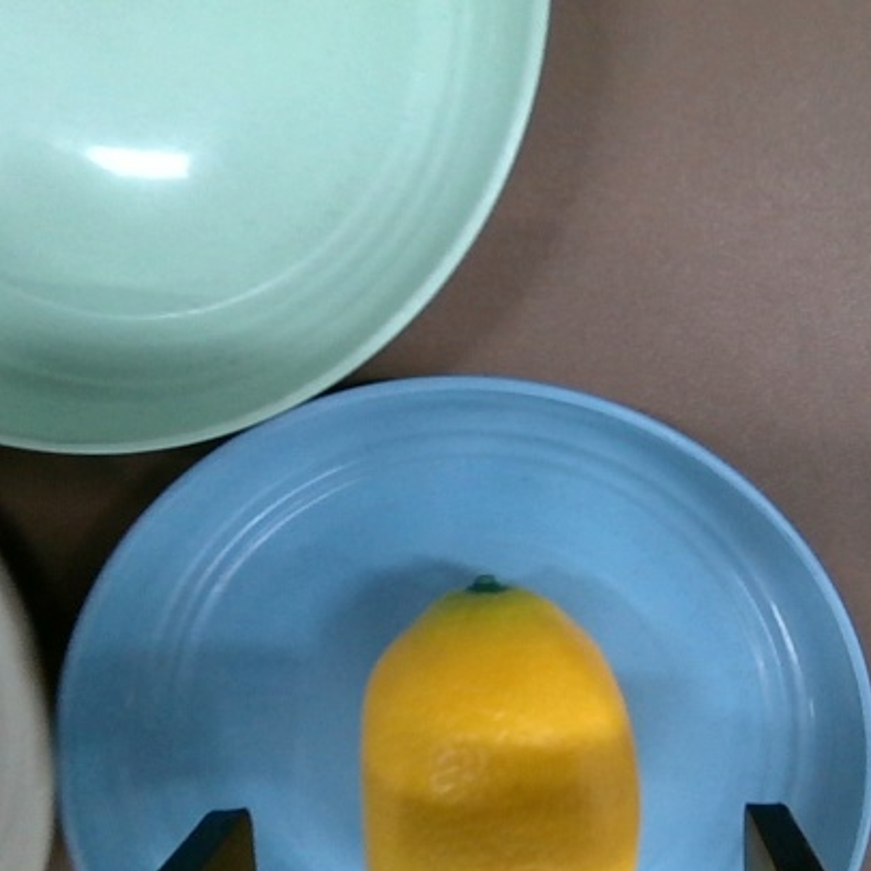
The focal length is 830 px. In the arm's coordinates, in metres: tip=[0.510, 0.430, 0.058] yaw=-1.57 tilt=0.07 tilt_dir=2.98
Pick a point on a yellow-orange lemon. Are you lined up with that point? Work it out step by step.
Yellow-orange lemon: pixel (500, 784)
Spot straight below the gripper: (499, 820)
Offset right in the image: about 0.001 m
Offset up in the image: about 0.008 m
Image right, in the arm's axes = (cos(yaw), sin(yaw)) = (cos(-1.57), sin(-1.57)) = (0.001, -1.000)
Image up, in the arm's axes = (-sin(yaw), cos(yaw)) = (1.000, 0.001)
Move = offset right * image right + offset up * image up = 0.001 * (0.001, -1.000) + 0.008 * (1.000, 0.001) = (0.008, -0.001) m
Target = tip + move = (0.510, 0.430) + (0.008, -0.001) = (0.518, 0.429) m
Length of the move = sqrt(0.008^2 + (-0.001)^2) = 0.008 m
Lined up (within 0.02 m)? 0.008 < 0.02, so yes
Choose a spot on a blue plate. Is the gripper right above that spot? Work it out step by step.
Blue plate: pixel (721, 580)
Spot straight below the gripper: (499, 820)
Offset right in the image: about 0.053 m
Offset up in the image: about 0.036 m
Image right, in the arm's axes = (cos(yaw), sin(yaw)) = (cos(-1.57), sin(-1.57)) = (0.001, -1.000)
Image up, in the arm's axes = (-sin(yaw), cos(yaw)) = (1.000, 0.001)
Move = offset right * image right + offset up * image up = 0.053 * (0.001, -1.000) + 0.036 * (1.000, 0.001) = (0.036, -0.053) m
Target = tip + move = (0.510, 0.430) + (0.036, -0.053) = (0.546, 0.377) m
Length of the move = sqrt(0.036^2 + (-0.053)^2) = 0.064 m
Lined up (within 0.02 m)? 0.064 >= 0.02, so no
